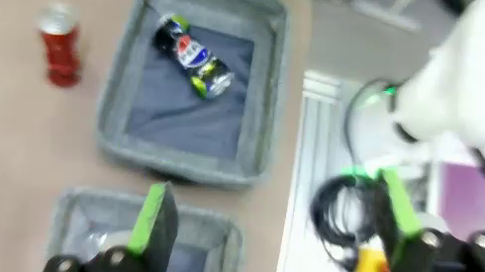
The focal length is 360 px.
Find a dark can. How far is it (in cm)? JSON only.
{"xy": [210, 75], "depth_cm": 49.4}
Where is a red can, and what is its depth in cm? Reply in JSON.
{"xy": [58, 26], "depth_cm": 41.1}
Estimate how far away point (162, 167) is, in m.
0.412
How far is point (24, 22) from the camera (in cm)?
53.6
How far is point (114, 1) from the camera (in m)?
0.579
